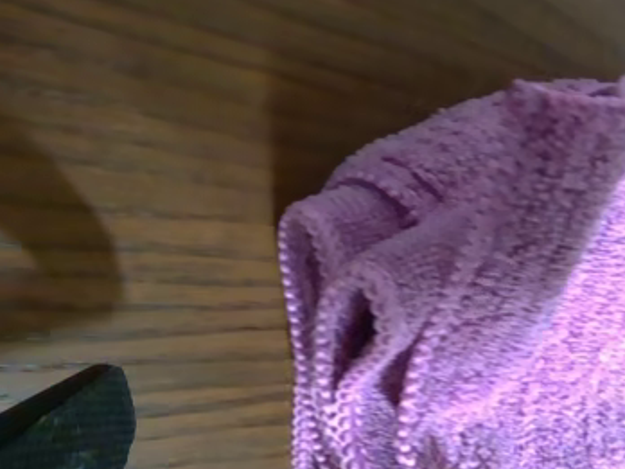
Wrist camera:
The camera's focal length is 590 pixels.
### The cloth near 539,318: left or right of the hand?
right

### In the approach direction, what's the distance between the fingertips and the cloth near 539,318? Roughly is fine.
21 millimetres

